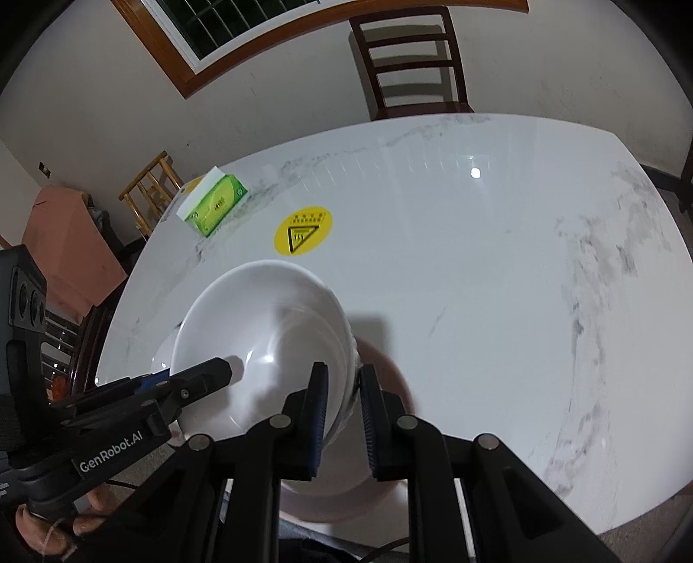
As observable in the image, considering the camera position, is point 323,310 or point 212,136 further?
point 212,136

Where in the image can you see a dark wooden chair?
[412,65]

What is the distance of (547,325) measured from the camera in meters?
0.212

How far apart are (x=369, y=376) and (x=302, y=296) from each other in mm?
70

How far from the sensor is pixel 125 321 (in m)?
0.502

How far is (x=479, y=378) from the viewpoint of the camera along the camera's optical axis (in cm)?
21.9

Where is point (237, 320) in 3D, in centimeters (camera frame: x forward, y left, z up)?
(16.7, 6.9, -1.4)

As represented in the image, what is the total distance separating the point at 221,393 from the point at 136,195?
1.985 m

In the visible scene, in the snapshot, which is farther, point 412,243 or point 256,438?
point 412,243

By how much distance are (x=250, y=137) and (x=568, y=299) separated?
138.0 centimetres

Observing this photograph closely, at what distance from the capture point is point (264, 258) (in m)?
0.395

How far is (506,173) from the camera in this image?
12.37 inches

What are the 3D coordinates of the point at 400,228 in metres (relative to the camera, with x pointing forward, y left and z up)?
(0.331, -0.076, 0.093)

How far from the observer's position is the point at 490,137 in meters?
0.362

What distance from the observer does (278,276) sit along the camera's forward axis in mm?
152

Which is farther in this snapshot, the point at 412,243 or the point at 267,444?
the point at 412,243

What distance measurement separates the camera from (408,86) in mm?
796

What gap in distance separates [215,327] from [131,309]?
564mm
